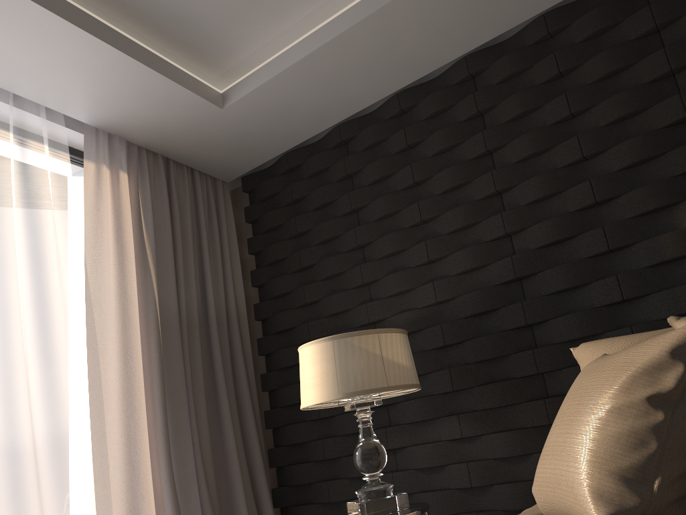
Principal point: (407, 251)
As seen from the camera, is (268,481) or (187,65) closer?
(187,65)

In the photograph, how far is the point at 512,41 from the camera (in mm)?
2691

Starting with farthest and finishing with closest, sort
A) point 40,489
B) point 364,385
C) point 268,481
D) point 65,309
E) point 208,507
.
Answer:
point 268,481 → point 208,507 → point 65,309 → point 40,489 → point 364,385

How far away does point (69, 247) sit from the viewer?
8.54 feet

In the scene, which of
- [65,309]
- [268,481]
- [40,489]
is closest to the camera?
[40,489]

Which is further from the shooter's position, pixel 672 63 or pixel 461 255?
pixel 461 255

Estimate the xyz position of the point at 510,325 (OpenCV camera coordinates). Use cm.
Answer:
(43, 31, 247)

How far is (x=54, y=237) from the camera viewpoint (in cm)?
251

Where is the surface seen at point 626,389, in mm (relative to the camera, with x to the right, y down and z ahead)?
(430, 271, 1162)

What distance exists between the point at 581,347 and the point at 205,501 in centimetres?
190

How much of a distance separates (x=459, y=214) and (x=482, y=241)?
165mm

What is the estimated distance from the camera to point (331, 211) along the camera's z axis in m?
3.18

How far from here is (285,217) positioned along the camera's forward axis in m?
3.36

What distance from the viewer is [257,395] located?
11.1 feet

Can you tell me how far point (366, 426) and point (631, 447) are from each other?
1.28 metres

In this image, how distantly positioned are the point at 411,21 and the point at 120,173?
1.59m

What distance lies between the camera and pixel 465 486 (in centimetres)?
247

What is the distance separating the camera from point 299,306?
10.4ft

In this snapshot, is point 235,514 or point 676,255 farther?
point 235,514

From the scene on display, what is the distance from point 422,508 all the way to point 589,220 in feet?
4.15

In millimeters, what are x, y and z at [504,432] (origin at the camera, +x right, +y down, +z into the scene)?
(392, 738, 2404)

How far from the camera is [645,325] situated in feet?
7.10

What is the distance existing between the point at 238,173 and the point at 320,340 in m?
1.78
